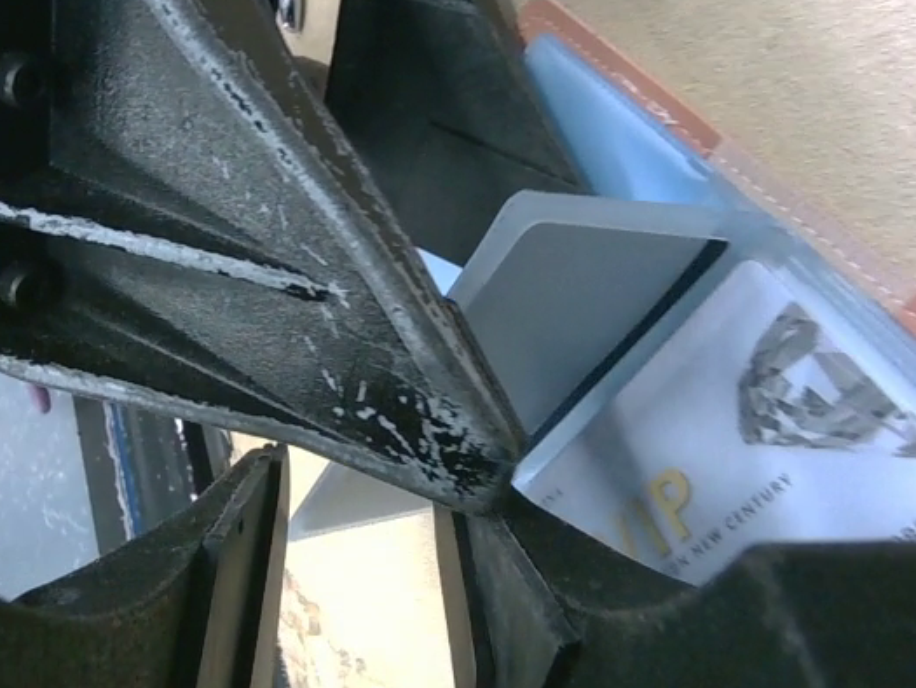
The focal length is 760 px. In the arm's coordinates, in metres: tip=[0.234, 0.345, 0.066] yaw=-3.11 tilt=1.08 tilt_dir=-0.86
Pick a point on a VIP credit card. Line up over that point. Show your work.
VIP credit card: at (751, 446)
Where the gripper would land: (528, 397)
Gap right in the image ≈ 0.059 m
Gap up in the image ≈ 0.001 m
Image right, in the arm's axes = (cos(yaw), sin(yaw)) = (cos(-3.11), sin(-3.11)) = (-1.000, -0.032)
Image up, in the arm's axes = (-sin(yaw), cos(yaw)) = (0.032, -1.000)
Move = gap right × image right + gap up × image up = 0.059 × (-1.000, -0.032) + 0.001 × (0.032, -1.000) = (-0.059, -0.003) m
New position = tip + move = (0.234, 0.345) + (-0.059, -0.003) = (0.175, 0.342) m
Length of the move = √((-0.059)² + (-0.003)²) = 0.059 m
Already lined up (within 0.02 m)? 0.059 ≥ 0.02, so no
